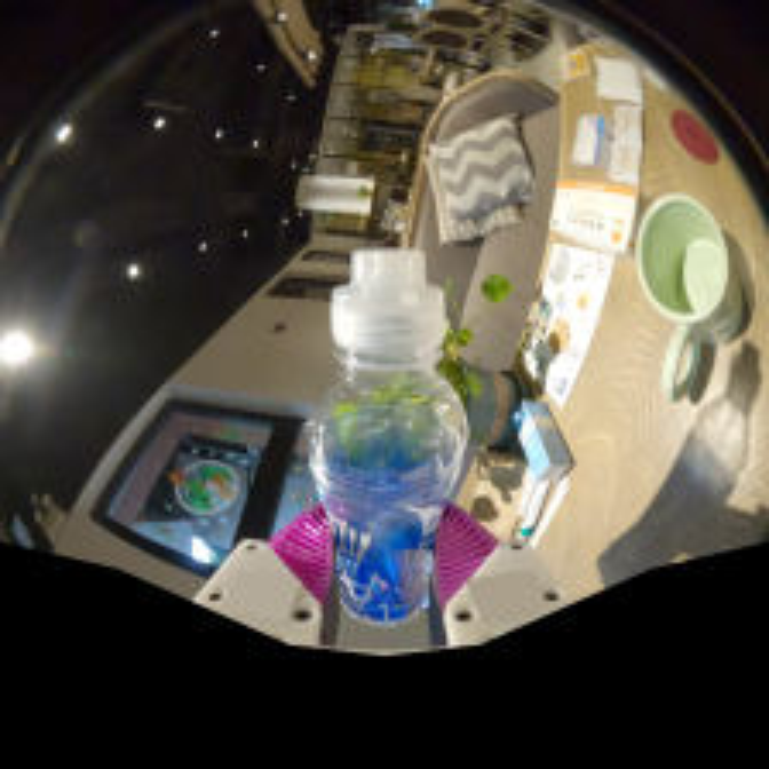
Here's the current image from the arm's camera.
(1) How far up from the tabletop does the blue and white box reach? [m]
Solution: 0.041
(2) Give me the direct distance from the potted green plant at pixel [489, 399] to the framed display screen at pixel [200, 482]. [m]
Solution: 1.540
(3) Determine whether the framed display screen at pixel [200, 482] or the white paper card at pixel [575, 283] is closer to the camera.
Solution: white paper card
